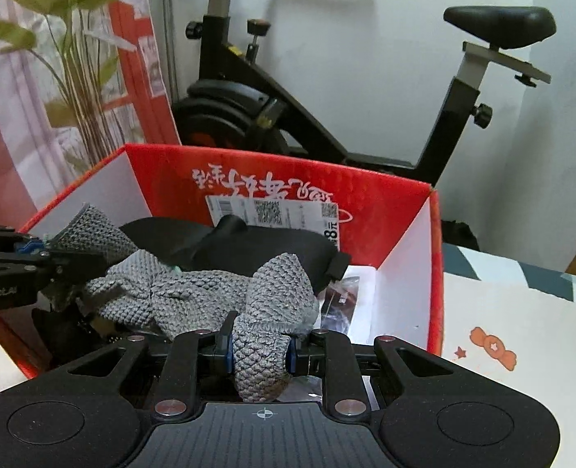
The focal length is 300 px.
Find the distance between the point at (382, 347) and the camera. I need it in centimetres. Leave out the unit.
8.2
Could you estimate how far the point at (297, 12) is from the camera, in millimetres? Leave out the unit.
767
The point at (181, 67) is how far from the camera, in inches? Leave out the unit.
36.5
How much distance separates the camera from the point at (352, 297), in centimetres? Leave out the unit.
26.6
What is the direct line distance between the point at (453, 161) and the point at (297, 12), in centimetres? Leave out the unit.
68.7
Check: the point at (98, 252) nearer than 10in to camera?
Yep
